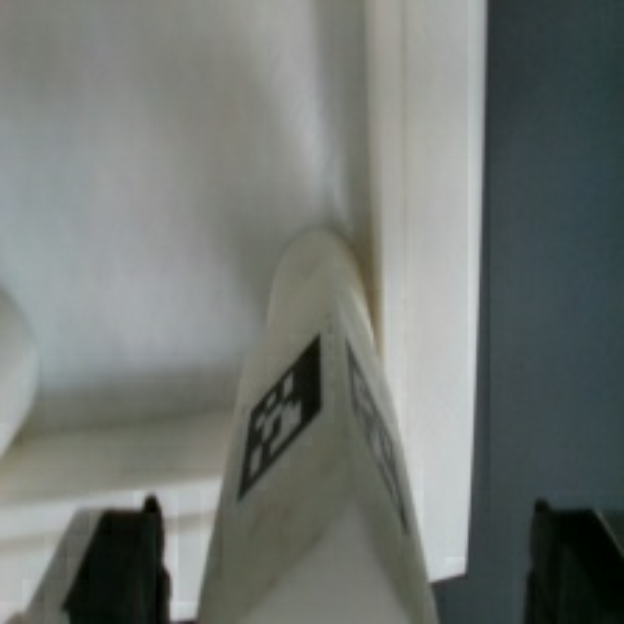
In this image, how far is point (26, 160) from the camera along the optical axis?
0.143 meters

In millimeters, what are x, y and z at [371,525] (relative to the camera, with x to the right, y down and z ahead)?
(8, 17, 63)

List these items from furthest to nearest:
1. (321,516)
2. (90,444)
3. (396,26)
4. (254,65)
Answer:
(90,444), (254,65), (396,26), (321,516)

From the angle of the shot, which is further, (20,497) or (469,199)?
(20,497)

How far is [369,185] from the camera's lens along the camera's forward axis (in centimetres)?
14.6

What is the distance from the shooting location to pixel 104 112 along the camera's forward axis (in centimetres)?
14.0

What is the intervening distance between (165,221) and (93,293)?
0.099ft

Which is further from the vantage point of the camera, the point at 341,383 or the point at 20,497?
the point at 20,497

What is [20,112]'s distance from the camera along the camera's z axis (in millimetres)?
139

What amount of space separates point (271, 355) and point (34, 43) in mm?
94

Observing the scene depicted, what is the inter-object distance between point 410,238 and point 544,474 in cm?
9.6

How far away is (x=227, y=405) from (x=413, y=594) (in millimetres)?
104

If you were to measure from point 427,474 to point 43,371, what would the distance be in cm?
13.6

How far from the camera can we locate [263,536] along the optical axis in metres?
0.071

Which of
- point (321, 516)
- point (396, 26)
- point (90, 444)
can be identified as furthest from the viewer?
point (90, 444)

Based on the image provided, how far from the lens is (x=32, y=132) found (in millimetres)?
141

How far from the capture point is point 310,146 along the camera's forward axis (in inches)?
5.64

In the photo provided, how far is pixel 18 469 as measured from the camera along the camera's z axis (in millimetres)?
154

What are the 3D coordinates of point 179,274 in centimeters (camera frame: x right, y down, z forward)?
(-4.7, -0.6, 15.2)

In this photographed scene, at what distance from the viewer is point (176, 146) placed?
0.468 feet

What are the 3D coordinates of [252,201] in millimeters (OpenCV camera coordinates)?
(-22, -20, 147)

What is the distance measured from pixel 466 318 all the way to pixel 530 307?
47 millimetres

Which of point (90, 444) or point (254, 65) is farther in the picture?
point (90, 444)
